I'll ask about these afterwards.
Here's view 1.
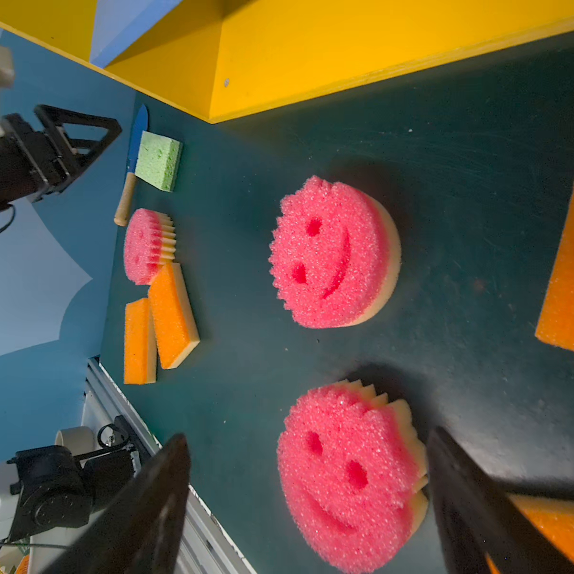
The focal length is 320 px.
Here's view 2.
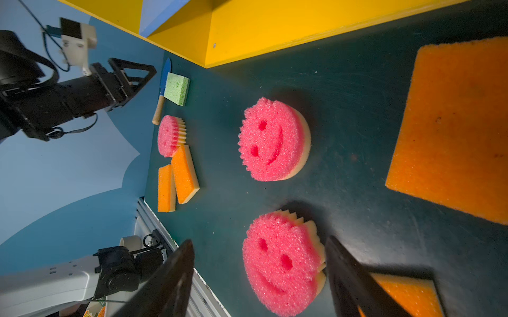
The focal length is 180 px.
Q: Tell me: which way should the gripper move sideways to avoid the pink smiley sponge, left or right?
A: right
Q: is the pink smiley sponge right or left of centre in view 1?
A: left
